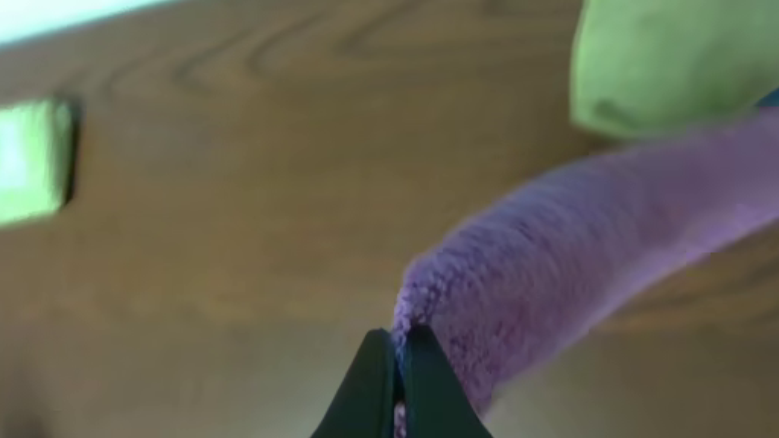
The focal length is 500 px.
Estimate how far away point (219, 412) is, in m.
0.408
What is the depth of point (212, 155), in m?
0.482
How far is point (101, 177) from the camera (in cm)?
53.1
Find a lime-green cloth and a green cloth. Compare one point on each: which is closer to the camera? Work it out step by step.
Lime-green cloth: pixel (6, 146), depth ≈ 53.9 cm
Green cloth: pixel (734, 2), depth ≈ 29.8 cm
Depths: 29.8 < 53.9
Closer: green cloth
